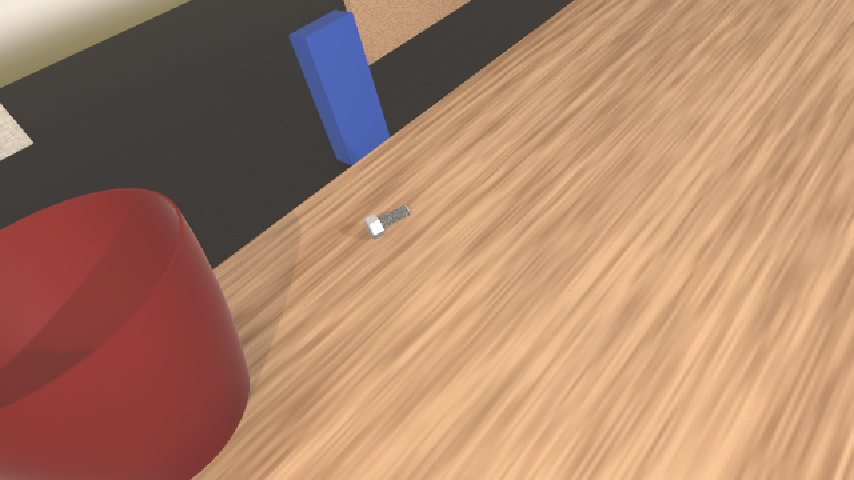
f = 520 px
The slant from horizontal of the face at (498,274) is 0 deg.
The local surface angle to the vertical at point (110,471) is 11 deg.
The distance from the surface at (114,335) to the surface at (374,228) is 16.8 cm.
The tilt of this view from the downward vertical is 48 deg.
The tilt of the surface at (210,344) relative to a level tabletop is 81 deg.
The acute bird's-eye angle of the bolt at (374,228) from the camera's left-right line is 29 deg.
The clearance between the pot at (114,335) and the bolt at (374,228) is 9.5 cm.
